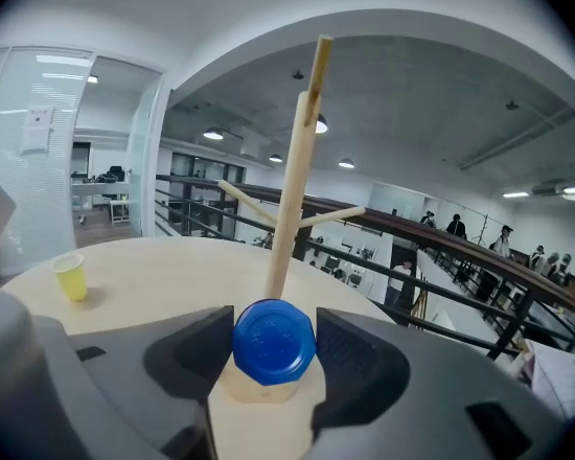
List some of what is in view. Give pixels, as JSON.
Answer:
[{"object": "blue cup", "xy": [273, 344]}]

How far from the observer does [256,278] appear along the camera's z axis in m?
0.413

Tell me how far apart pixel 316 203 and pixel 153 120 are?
2168mm

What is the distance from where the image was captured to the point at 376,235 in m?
5.328

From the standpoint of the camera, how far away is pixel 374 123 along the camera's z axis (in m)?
3.425

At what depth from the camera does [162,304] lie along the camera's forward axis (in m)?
0.239

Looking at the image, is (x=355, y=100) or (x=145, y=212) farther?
(x=355, y=100)

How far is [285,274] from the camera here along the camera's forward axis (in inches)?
6.19

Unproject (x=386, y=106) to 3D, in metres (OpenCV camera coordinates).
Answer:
(2.147, -2.643, 2.591)

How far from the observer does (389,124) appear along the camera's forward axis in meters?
3.270

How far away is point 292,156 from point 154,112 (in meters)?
2.363

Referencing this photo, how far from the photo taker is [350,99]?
270.9cm

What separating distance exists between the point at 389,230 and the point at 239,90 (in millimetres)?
4047

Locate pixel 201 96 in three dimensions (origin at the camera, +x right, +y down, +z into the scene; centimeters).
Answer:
(-205.5, -328.4, 286.3)

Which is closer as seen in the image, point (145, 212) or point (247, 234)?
point (145, 212)

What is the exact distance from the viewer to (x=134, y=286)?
0.247 m

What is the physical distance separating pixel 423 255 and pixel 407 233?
5.276 metres

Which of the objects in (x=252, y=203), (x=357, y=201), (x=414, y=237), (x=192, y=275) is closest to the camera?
(x=252, y=203)
